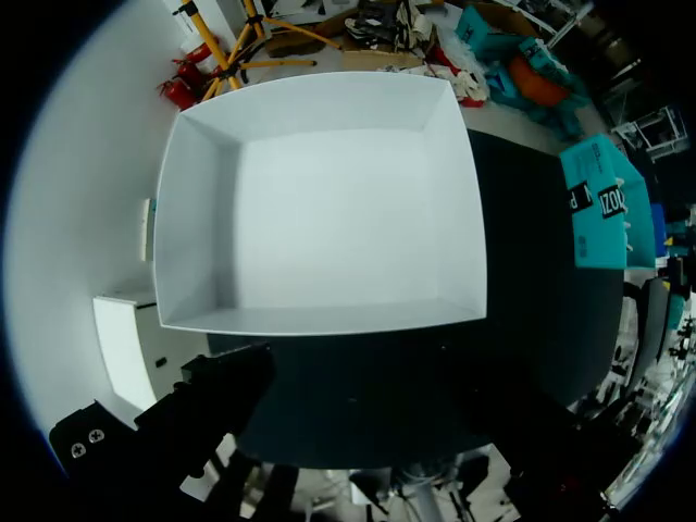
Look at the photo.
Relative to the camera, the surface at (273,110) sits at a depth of 264 millimeters.
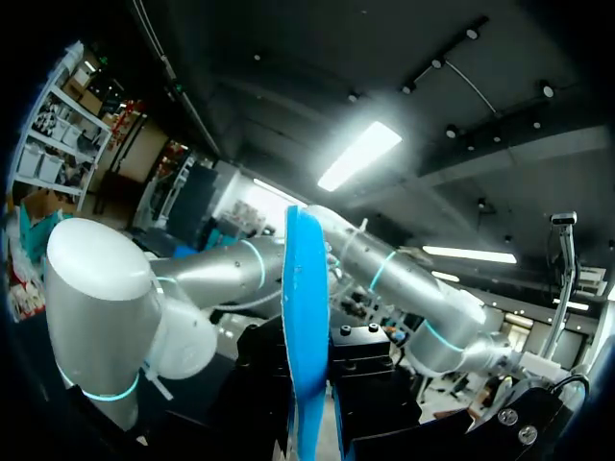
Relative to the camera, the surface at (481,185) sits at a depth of 2063 millimeters.
